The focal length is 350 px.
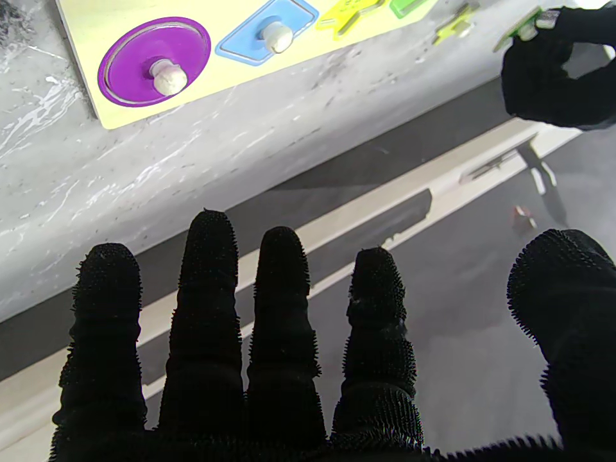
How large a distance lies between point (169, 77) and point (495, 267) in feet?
2.25

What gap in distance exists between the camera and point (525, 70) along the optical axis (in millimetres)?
306

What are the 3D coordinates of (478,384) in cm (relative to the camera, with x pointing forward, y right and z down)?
(62.6, 29.0, 26.3)

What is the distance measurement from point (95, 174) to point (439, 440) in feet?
2.07

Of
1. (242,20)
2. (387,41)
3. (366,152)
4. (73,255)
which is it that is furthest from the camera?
(366,152)

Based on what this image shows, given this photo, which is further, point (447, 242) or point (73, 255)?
point (447, 242)

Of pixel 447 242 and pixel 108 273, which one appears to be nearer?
pixel 108 273

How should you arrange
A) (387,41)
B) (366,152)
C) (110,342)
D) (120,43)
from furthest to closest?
(366,152), (387,41), (120,43), (110,342)

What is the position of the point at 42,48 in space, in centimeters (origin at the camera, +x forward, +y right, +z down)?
(10.7, -8.7, -6.0)

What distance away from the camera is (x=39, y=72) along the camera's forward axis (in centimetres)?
11.4

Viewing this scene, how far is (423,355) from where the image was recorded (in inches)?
23.45

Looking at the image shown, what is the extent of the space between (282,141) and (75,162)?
210mm

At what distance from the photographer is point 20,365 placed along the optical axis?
1.183ft

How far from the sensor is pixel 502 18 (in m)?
0.38

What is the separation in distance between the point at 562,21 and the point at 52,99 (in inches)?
13.37

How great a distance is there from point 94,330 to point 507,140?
2.670ft

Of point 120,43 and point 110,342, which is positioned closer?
point 110,342

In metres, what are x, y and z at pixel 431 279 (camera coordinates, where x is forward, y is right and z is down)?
(0.625, 0.210, 0.084)

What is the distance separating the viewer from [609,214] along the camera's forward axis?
822 millimetres

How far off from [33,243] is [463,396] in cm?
65.1

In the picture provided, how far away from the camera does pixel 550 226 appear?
0.75 m

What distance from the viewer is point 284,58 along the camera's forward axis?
0.19 m

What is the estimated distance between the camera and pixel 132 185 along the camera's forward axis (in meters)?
0.24
